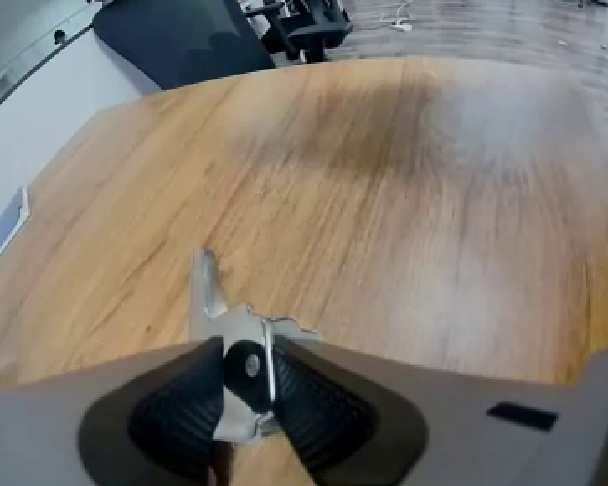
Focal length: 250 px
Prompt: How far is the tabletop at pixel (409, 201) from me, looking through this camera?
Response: Approx. 16.4 cm

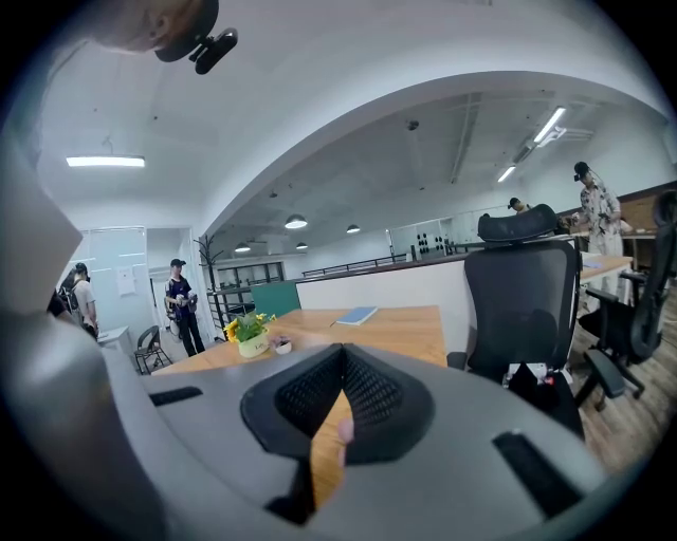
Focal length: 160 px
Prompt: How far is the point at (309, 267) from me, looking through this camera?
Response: Approx. 544.7 cm

